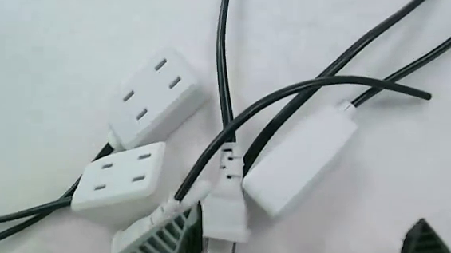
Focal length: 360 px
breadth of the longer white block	2 centimeters.
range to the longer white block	14 centimeters.
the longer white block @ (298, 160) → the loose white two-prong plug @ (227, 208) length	3 centimeters.
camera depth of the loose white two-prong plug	15 centimeters.
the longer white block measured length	6 centimeters.
